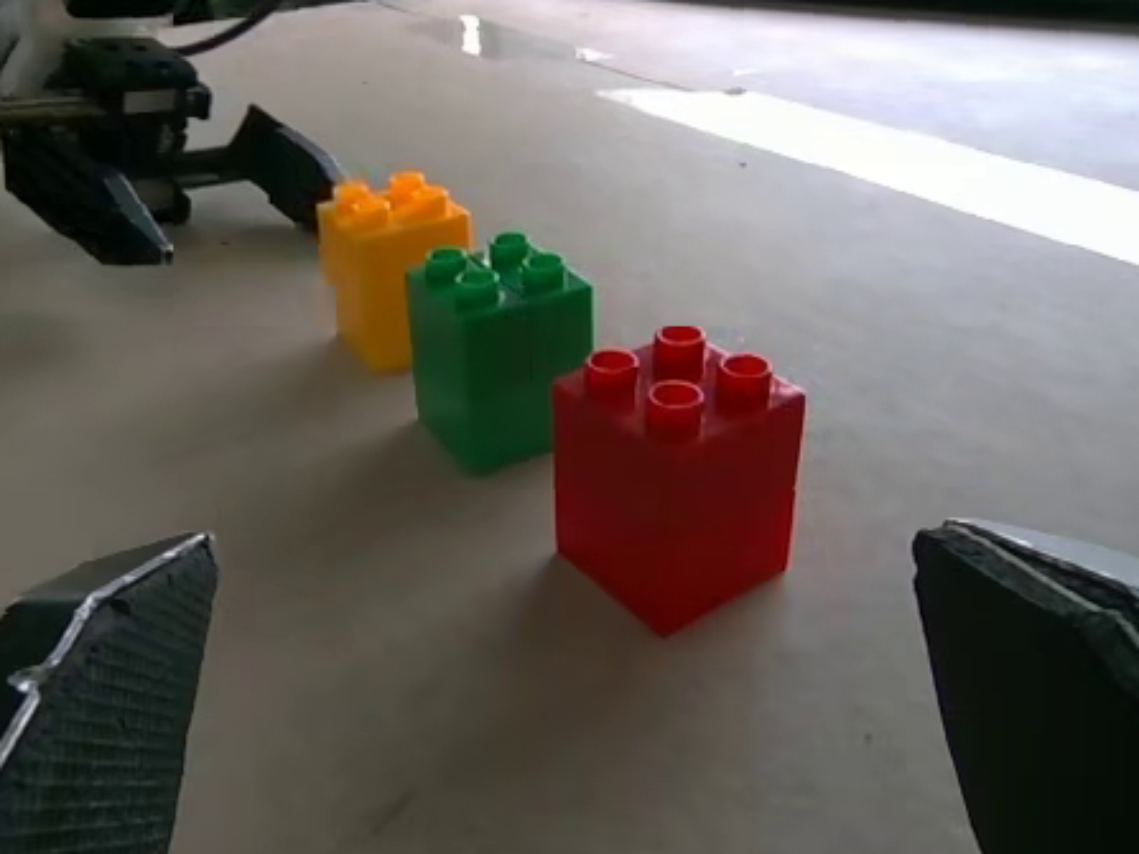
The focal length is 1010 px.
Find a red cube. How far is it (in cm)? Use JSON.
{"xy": [679, 434], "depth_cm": 15.5}
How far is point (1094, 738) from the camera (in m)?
0.070
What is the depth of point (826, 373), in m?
0.237
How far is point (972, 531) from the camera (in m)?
0.092
